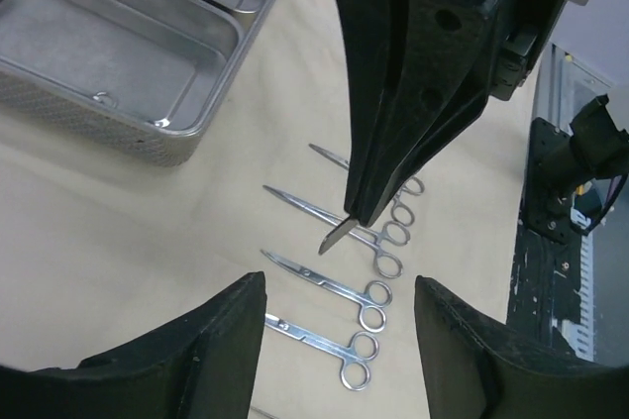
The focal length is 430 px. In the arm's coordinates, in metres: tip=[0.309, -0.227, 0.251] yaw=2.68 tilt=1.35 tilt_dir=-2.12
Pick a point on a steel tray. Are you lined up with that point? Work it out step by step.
Steel tray: at (113, 63)
Going straight down, the gripper lands at: (240, 373)
Gap right in the picture ≈ -0.147 m
Gap up in the picture ≈ 0.267 m
Picture right, in the arm's axes = (cos(yaw), sin(yaw)) = (cos(2.68), sin(2.68)) = (-0.895, 0.445)
Picture up, in the arm's axes = (-sin(yaw), cos(yaw)) = (-0.445, -0.895)
Move = gap right × picture right + gap up × picture up = -0.147 × (-0.895, 0.445) + 0.267 × (-0.445, -0.895) = (0.013, -0.304) m
Target = tip + move = (0.309, -0.227) + (0.013, -0.304) = (0.322, -0.531) m
Distance to move = √(0.013² + (-0.304)²) = 0.304 m
Lined up (within 0.02 m)? 0.304 ≥ 0.02, so no
